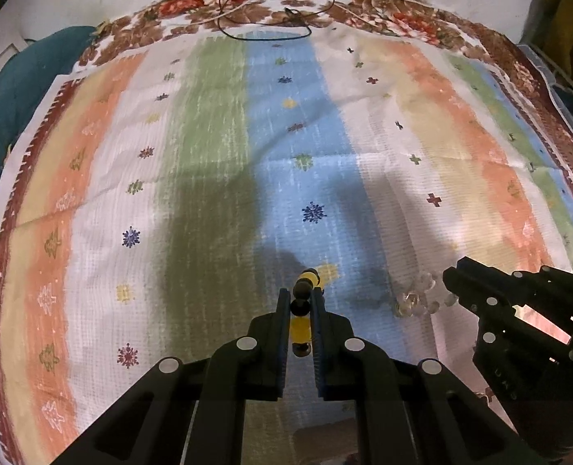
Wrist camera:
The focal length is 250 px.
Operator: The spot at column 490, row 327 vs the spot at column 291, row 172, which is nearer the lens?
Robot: the spot at column 490, row 327
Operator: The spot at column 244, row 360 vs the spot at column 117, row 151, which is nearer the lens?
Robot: the spot at column 244, row 360
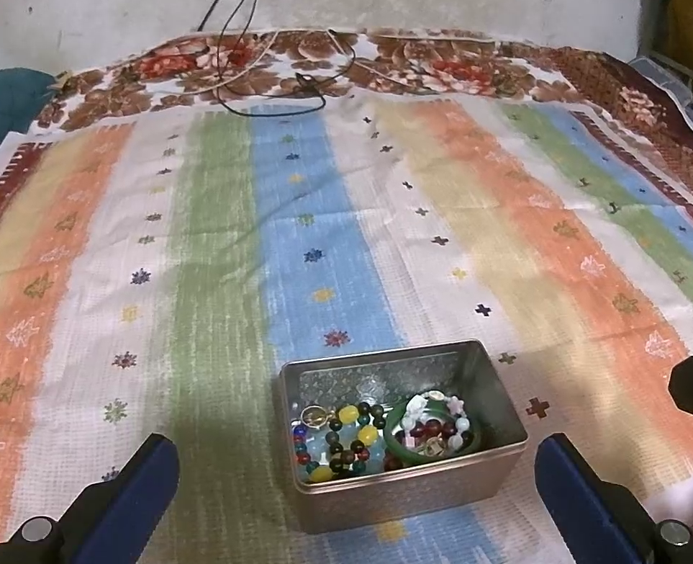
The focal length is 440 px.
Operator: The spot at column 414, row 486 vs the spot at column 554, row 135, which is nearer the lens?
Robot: the spot at column 414, row 486
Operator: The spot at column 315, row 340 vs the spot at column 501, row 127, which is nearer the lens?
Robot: the spot at column 315, row 340
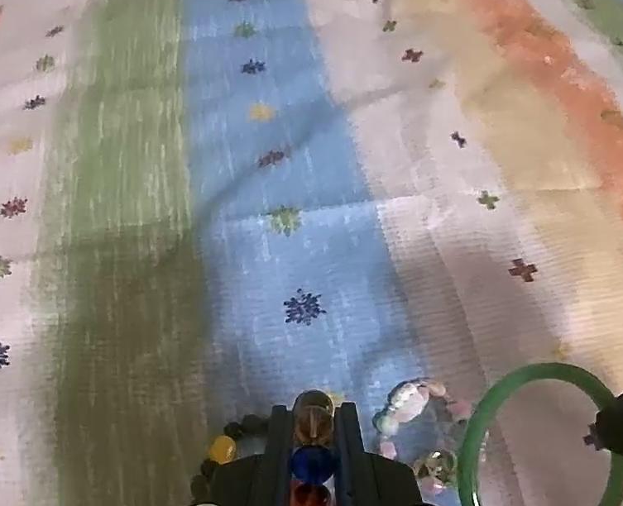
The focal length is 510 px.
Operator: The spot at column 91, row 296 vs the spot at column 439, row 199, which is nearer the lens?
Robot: the spot at column 91, row 296
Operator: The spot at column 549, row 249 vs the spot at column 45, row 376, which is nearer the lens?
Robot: the spot at column 45, row 376
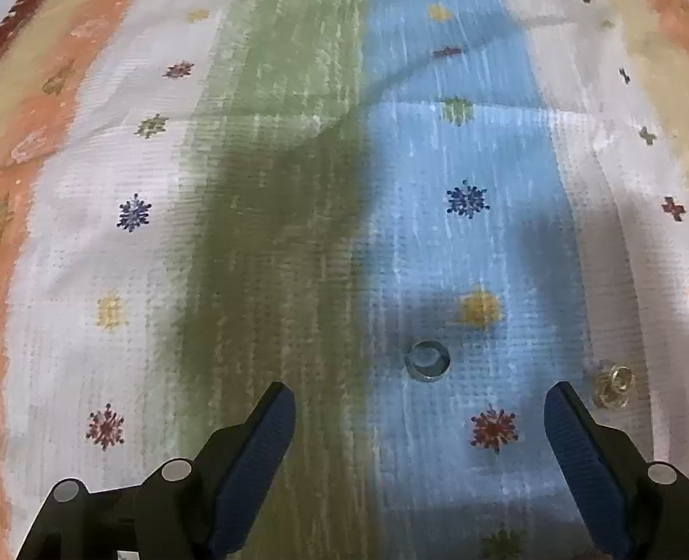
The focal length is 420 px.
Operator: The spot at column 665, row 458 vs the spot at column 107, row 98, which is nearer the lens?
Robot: the spot at column 665, row 458
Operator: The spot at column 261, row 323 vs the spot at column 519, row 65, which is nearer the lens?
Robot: the spot at column 261, row 323
